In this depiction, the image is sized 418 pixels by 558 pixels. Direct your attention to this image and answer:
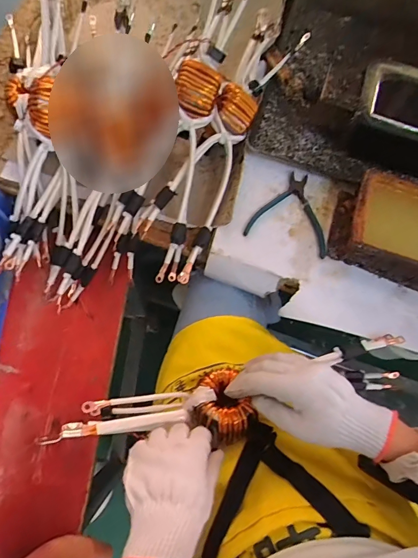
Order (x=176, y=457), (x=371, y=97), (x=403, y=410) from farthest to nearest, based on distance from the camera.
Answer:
(x=403, y=410) > (x=371, y=97) > (x=176, y=457)

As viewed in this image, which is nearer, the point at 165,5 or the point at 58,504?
the point at 58,504

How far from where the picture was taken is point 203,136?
625mm

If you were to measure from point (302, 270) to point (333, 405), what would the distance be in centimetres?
23.7

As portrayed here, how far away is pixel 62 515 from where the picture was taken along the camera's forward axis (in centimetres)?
50.3

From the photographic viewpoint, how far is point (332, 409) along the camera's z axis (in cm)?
36.5

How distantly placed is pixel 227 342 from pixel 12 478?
0.35m

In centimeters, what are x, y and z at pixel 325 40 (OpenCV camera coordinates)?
(23.2, -47.2, 73.1)

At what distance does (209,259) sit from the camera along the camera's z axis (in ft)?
1.85

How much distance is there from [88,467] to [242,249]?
1.260 feet

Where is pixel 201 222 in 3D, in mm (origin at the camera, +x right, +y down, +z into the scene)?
(-13, -92, 604)

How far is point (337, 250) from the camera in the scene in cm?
57.4

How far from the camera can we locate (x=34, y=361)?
0.56m

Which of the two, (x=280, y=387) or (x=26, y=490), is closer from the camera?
(x=280, y=387)

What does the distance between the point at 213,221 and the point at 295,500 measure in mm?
383

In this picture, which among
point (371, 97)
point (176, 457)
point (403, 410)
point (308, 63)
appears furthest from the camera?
point (403, 410)

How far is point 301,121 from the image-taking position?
2.098 feet

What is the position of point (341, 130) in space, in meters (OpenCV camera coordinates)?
(0.217, -0.242, 0.601)

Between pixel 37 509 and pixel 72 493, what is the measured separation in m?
0.05

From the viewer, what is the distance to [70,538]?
486mm

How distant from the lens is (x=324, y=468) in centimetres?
42.3

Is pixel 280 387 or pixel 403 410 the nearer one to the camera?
pixel 280 387

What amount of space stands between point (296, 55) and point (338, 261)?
1.373ft
